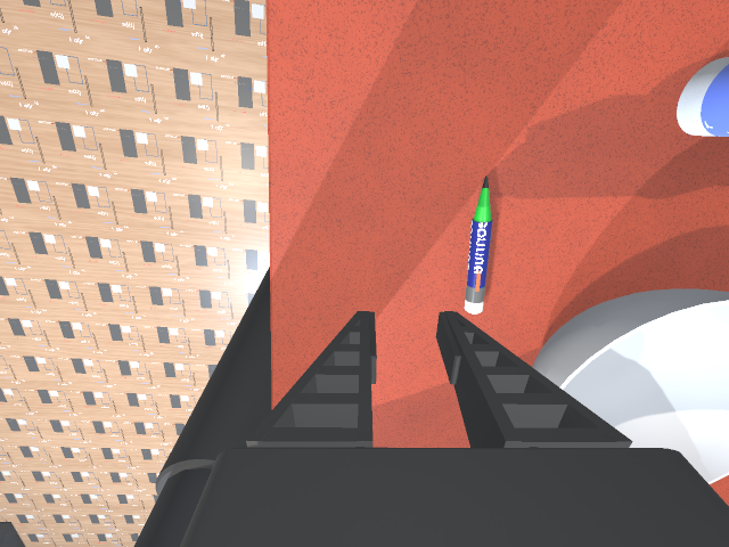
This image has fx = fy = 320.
From where this photo was taken, how far away is the point at (555, 185)? Tell me briefly.
=> Estimated at 21.5 cm.
Is the marker at (478, 252) less than 11 cm away from where the picture was taken? (Y/N)
=> N
The bowl at (653, 370) is how far from the marker at (478, 252)? Tell me briefly.
=> Approximately 20.9 cm.
Find the depth of the bowl at (653, 370). Tell me briefly.
=> Looks like 28.0 cm.
What distance separates the point at (27, 258) from the camera? Answer in a sentence.
=> The camera is 115.5 cm from the point at (27, 258).
Camera distance of the point at (399, 437)? Tell me briefly.
=> Looks like 31.0 cm.
